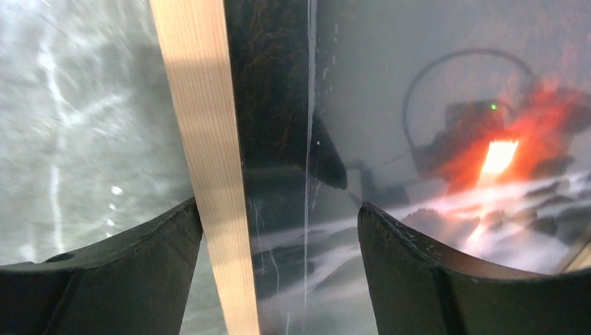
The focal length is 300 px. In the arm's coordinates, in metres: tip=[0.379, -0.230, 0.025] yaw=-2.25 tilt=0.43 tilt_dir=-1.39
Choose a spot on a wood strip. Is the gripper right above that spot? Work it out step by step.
Wood strip: pixel (189, 20)
Spot straight below the gripper: (279, 197)
Gap right in the picture: about -0.029 m
Gap up in the picture: about 0.083 m
Picture right, in the arm's axes = (cos(yaw), sin(yaw)) = (cos(-2.25), sin(-2.25)) = (-0.628, -0.778)
Picture up, in the arm's axes = (-sin(yaw), cos(yaw)) = (0.778, -0.628)
Move = gap right * picture right + gap up * picture up = -0.029 * (-0.628, -0.778) + 0.083 * (0.778, -0.628) = (0.083, -0.030) m
Target = tip + move = (0.379, -0.230) + (0.083, -0.030) = (0.462, -0.260) m
Distance to move = sqrt(0.083^2 + (-0.030)^2) = 0.088 m
Lined up (within 0.02 m)? 0.088 >= 0.02, so no
